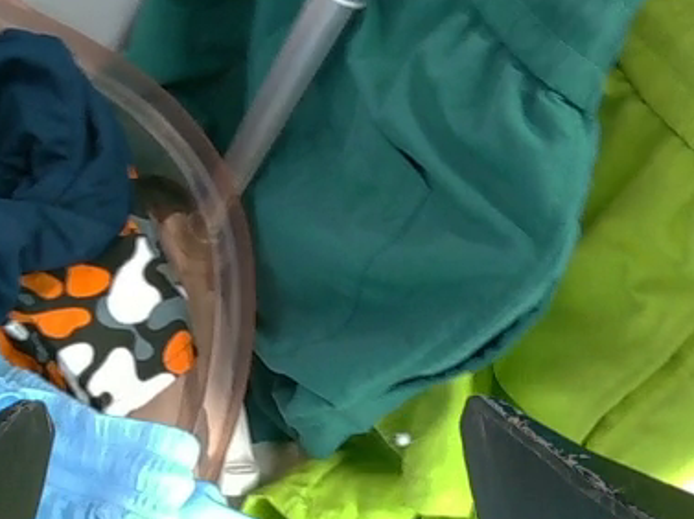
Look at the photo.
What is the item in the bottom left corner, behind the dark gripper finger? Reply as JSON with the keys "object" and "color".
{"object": "cloth", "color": "light blue"}
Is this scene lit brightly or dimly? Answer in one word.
Brightly
How far does the point at column 221, row 271 sit from the point at column 420, row 216? [cm] Answer in JSON.
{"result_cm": 16.8}
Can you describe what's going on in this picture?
A gripper's dark fingers reach in from the bottom corners over a jumble of colorful cloth items. A large teal green piece and a lime green one fill the middle and right, while navy, light blue and a patterned orange, black, white and grey fabric sit on the left. A curved, see-through pinkish rim and a translucent rod run through the left side of the view.
